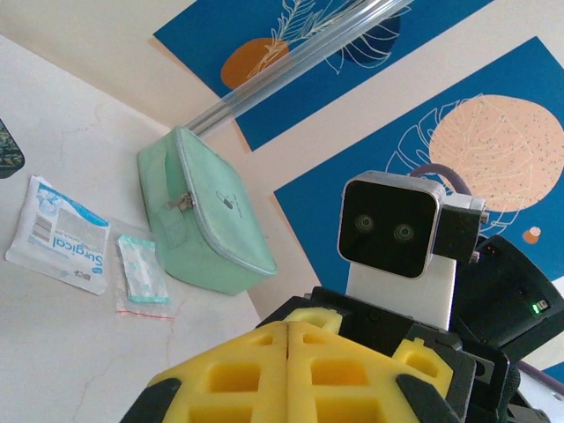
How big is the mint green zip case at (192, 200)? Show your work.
True span: about 28.3 cm
Endpoints: (167, 135), (230, 294)
Span in pixels = sqrt((230 - 167)^2 + (294 - 135)^2) = 171 px
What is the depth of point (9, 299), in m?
0.273
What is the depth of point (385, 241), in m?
0.151
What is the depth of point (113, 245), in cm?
41.1
